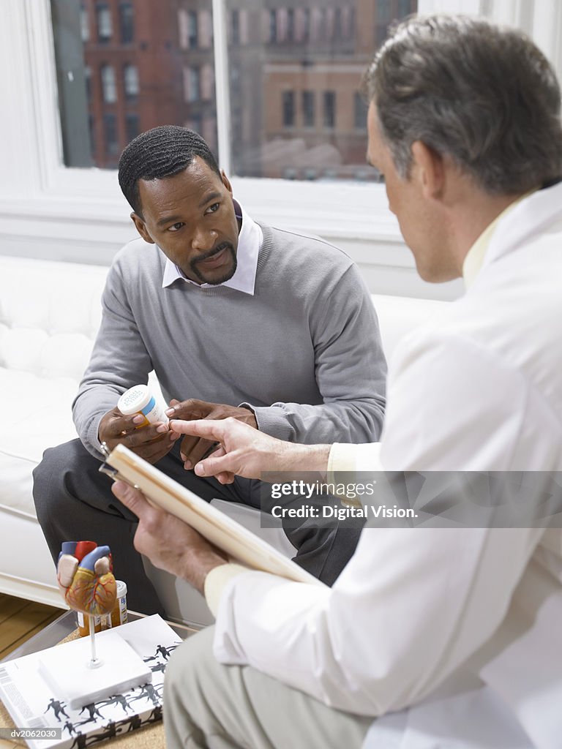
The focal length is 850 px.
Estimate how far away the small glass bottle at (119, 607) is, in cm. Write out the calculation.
Endpoints: (124, 582), (110, 628)
True span ≈ 8.5 cm
Apparent span = sqrt((124 - 110)^2 + (628 - 582)^2) = 48 px
Depth = focal length * true span / apparent span = 850 * 8.5 / 48 = 150.5 cm
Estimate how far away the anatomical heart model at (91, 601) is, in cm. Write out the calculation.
Endpoints: (76, 541), (99, 666)
True span ≈ 20.1 cm
Apparent span = sqrt((99 - 76)^2 + (666 - 541)^2) = 127 px
Depth = focal length * true span / apparent span = 850 * 20.1 / 127 = 134.5 cm
